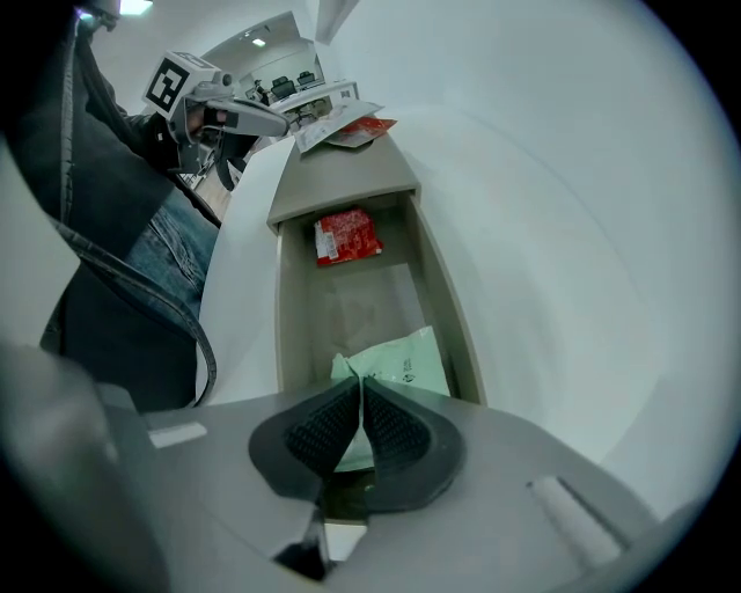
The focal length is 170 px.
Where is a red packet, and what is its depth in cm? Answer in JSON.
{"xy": [347, 238], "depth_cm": 15.4}
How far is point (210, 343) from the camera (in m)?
0.165
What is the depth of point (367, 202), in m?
0.164
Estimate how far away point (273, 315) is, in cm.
16.2
